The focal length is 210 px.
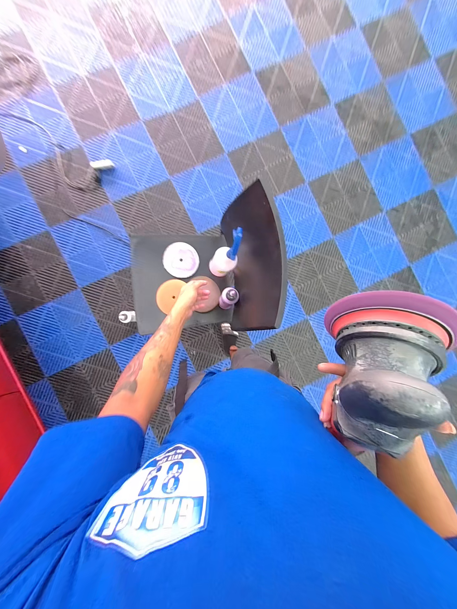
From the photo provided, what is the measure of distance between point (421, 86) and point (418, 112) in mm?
145

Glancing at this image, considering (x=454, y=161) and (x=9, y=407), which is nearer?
(x=9, y=407)

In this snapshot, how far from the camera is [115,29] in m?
1.361

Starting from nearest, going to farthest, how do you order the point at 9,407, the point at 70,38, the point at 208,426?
the point at 208,426 < the point at 9,407 < the point at 70,38

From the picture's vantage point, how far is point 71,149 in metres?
1.343

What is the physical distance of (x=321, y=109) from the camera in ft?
4.461

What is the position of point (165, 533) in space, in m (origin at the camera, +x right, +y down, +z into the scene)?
(-0.044, 0.159, 0.143)

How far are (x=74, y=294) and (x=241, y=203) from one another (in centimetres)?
132.0

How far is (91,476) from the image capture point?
0.691 feet

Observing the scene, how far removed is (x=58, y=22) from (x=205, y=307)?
2.171m

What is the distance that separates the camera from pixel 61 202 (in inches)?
53.64

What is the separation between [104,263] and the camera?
1372 mm

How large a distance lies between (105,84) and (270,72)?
3.570 feet

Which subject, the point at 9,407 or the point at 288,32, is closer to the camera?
the point at 9,407

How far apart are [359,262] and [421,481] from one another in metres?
1.370

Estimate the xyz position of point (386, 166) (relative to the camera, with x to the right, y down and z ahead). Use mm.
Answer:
(1065, -933, 1391)

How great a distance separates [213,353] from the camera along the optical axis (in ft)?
4.486

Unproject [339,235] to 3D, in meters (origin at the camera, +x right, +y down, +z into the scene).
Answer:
(0.746, -0.463, 1.384)

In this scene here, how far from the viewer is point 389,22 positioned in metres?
1.328

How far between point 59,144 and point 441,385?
3041 millimetres

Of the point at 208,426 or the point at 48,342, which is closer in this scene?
the point at 208,426

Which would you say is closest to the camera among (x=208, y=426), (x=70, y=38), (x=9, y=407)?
(x=208, y=426)

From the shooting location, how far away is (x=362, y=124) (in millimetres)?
1377
